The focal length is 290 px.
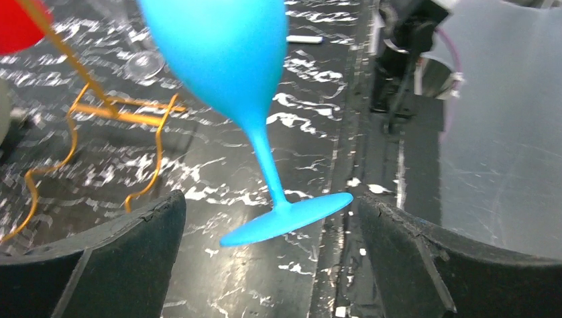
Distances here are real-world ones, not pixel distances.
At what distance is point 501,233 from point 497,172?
9.0 cm

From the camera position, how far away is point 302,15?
582mm

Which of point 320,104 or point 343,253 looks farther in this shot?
point 320,104

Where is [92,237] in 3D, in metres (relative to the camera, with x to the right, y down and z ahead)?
(-0.056, 0.023, 0.084)

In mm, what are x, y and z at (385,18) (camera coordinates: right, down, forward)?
(147, -198, 411)

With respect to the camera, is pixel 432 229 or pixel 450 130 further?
pixel 450 130

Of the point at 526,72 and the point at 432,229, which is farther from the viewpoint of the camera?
the point at 526,72

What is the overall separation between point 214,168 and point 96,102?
25.1 cm

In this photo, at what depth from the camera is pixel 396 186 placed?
0.403m

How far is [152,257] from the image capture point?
0.108 metres

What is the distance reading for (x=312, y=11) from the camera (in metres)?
0.588

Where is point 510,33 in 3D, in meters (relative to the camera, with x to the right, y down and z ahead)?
(0.430, -0.234, 0.546)

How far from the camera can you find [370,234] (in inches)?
5.13

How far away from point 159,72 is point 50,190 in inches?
10.04

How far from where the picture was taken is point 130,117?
410 millimetres

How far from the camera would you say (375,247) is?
123 millimetres

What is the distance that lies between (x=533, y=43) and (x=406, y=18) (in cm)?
33.5

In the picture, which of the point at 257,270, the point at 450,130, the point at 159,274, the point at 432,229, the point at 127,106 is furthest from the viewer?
the point at 127,106

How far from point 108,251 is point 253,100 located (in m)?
0.101

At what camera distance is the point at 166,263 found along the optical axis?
122mm

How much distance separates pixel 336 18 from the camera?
0.576m

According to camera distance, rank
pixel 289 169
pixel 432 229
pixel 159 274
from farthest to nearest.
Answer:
1. pixel 289 169
2. pixel 159 274
3. pixel 432 229

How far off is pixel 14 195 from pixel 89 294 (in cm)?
47.0
